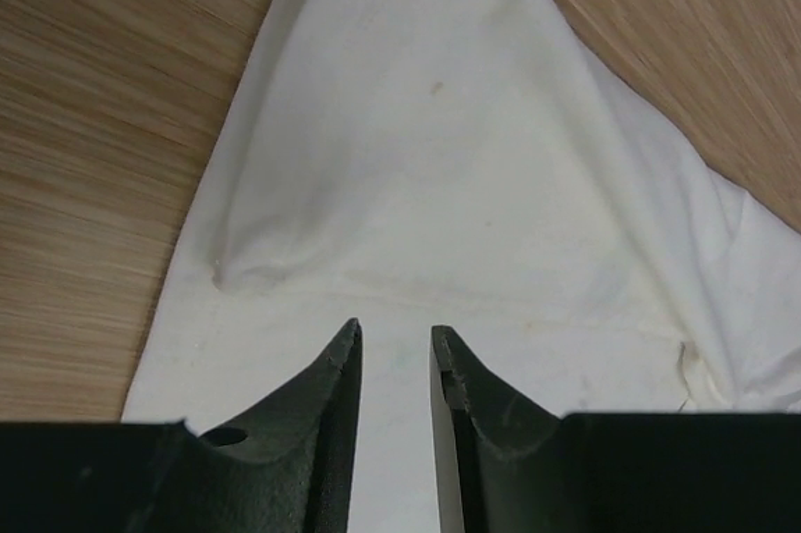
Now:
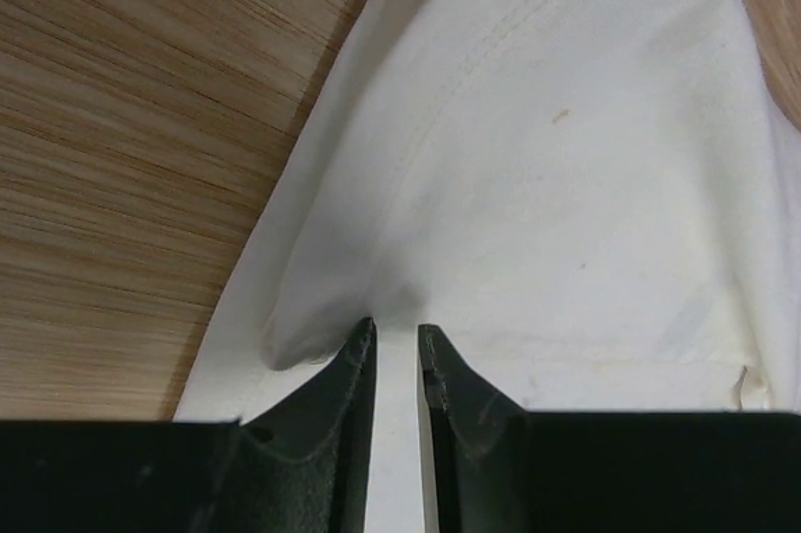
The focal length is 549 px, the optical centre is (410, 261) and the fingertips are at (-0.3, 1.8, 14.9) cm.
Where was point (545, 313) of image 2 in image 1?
[464, 266]
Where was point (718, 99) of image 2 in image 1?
[551, 67]
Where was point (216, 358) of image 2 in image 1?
[179, 289]
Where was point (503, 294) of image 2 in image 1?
[422, 244]
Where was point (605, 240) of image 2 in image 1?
[505, 199]
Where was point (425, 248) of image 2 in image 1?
[346, 198]
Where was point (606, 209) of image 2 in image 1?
[500, 171]
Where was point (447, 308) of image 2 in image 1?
[372, 256]
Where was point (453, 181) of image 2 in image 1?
[361, 142]
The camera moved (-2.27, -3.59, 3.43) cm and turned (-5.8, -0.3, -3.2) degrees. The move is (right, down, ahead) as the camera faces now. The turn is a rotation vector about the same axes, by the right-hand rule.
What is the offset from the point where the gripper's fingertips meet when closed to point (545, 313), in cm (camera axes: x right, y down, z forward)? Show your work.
Same point in image 1: (464, 266)
Lens distortion: small
Corrected for the turn = (464, 266) rotated by (5.8, 0.3, 3.2) degrees = (468, 213)
Shift in y = 213 − 313 = -100 px
Pixels from centre = 213 − 261 = -48 px
Depth = (focal length × move down − pixels from centre × move ahead) / shift = (549 × (-3.59) − (-48) × 3.43) / (-100) = (-1970.91 − (-164.64)) / (-100) = -1806.27 / (-100) = 18.1 cm
Right of the camera = (x − centre x) × depth / focal length = (545 − 410) × 18.1 / 549 = 4.5 cm
Down from the camera = (y − centre y) × depth / focal length = (313 − 261) × 18.1 / 549 = 1.7 cm
From the fingertips = (right, down, depth) − fingertips = (4.5, 1.7, 18.1) − (-0.3, 1.8, 14.9) = (4.8, -0.1, 3.2) cm
Is that point where the fingertips would close? no
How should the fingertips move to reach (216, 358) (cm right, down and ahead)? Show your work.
Same point in image 1: (179, 289)
Lens distortion: small
Corrected for the turn = (179, 289) rotated by (5.8, 0.3, 3.2) degrees = (182, 221)
Shift in y = 221 − 358 = -137 px
Pixels from centre = 221 − 261 = -40 px
Depth = (focal length × move down − pixels from centre × move ahead) / shift = (549 × (-3.59) − (-40) × 3.43) / (-137) = (-1970.91 − (-137.2)) / (-137) = -1833.71 / (-137) = 13.4 cm
Right of the camera = (x − centre x) × depth / focal length = (216 − 410) × 13.4 / 549 = -4.7 cm
Down from the camera = (y − centre y) × depth / focal length = (358 − 261) × 13.4 / 549 = 2.4 cm
From the fingertips = (right, down, depth) − fingertips = (-4.7, 2.4, 13.4) − (-0.3, 1.8, 14.9) = (-4.4, 0.6, -1.5) cm
Is that point where the fingertips would close? maybe
